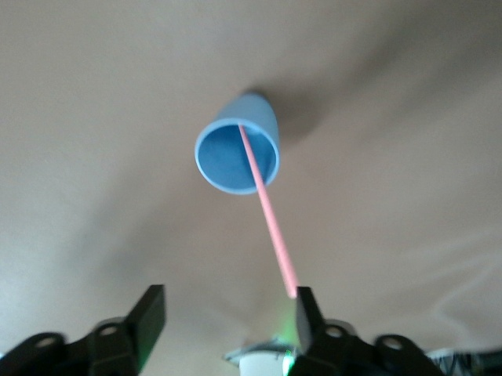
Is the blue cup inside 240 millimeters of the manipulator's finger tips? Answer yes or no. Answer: yes
